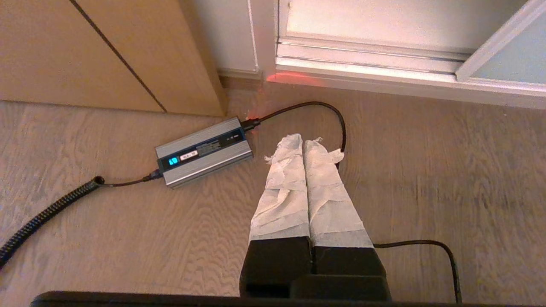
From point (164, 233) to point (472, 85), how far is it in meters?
0.903

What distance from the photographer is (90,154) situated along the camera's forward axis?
763 mm

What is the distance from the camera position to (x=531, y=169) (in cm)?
74.6

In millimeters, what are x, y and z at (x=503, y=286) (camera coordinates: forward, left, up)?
(658, -550, -308)

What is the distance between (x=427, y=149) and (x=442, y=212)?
174 millimetres

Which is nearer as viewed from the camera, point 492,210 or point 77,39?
point 77,39

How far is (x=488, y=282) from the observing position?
0.660 metres

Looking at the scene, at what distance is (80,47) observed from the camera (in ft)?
1.719

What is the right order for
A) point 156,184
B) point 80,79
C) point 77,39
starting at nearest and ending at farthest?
point 77,39 → point 80,79 → point 156,184

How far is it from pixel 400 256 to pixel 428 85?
1.531 ft

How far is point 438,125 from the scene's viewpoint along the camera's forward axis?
787 millimetres

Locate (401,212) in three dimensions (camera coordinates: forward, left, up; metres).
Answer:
(0.713, -0.331, -0.142)

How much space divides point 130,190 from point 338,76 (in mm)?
643

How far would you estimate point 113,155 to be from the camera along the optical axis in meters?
0.763

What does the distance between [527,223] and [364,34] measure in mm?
651

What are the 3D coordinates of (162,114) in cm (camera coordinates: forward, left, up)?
(79.7, 31.3, 12.2)

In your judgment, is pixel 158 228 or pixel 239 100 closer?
pixel 158 228

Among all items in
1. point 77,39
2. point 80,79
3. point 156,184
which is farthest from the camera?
point 156,184

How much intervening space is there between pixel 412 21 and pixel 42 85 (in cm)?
99.3

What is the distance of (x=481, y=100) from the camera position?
2.607 feet

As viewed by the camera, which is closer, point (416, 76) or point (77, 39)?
point (77, 39)

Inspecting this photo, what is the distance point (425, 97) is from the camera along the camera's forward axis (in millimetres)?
811

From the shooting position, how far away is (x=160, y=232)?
2.320ft
